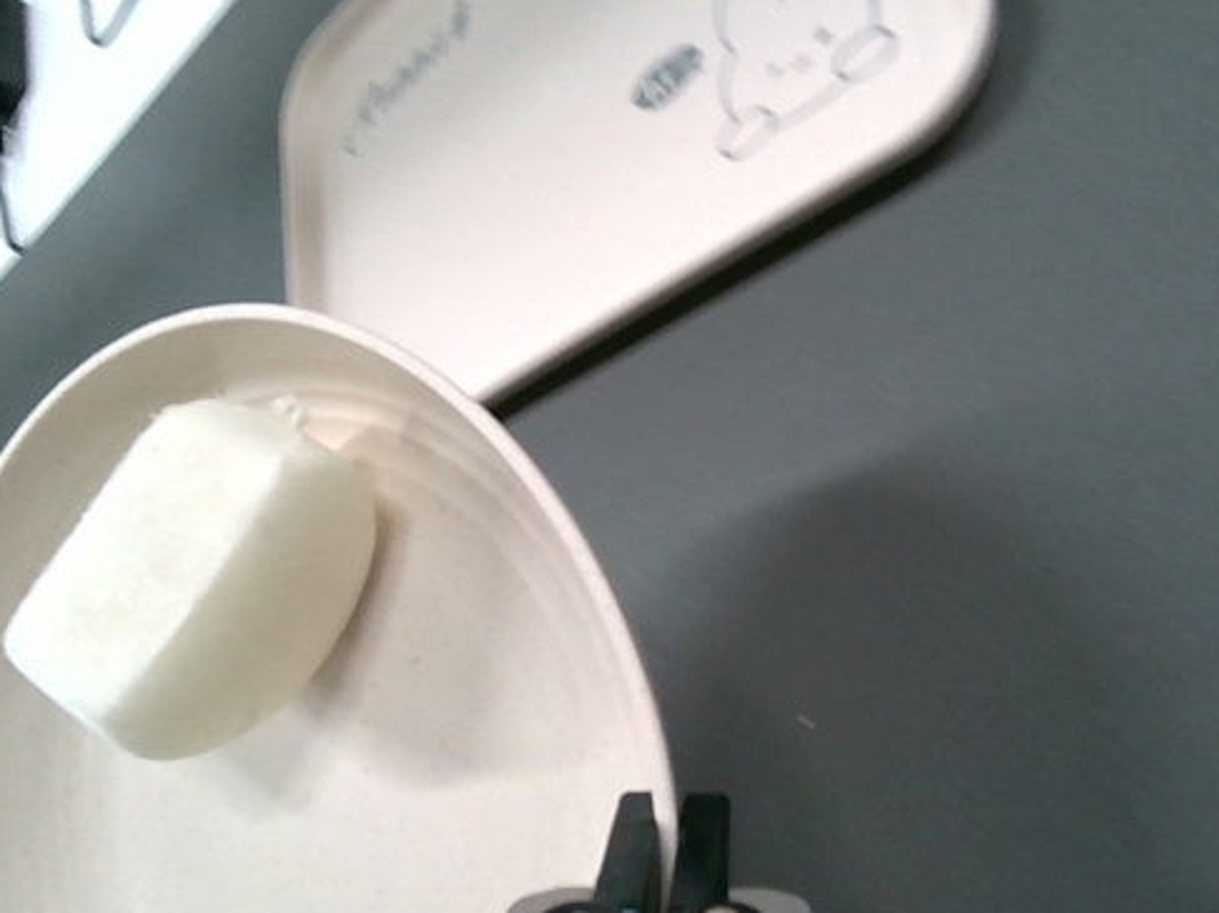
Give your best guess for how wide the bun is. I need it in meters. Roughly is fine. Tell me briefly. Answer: The breadth of the bun is about 0.05 m.
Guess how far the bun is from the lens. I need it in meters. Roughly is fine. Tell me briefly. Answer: The bun lies at roughly 0.17 m from the camera.
